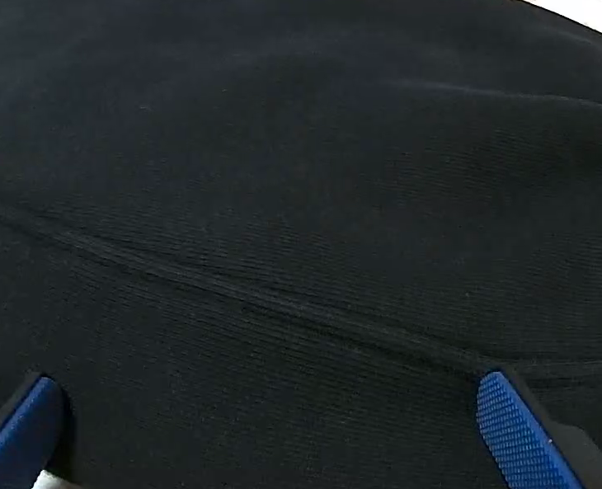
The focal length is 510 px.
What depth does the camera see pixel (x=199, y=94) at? I'd estimate 16.6 centimetres.
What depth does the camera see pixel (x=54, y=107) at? I'd estimate 16.2 centimetres.
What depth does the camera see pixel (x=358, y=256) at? I'd estimate 13.3 centimetres.
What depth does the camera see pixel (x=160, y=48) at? I'd estimate 18.7 centimetres.
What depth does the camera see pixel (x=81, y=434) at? I'd estimate 10.9 centimetres.
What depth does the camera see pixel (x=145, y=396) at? I'd estimate 11.4 centimetres.
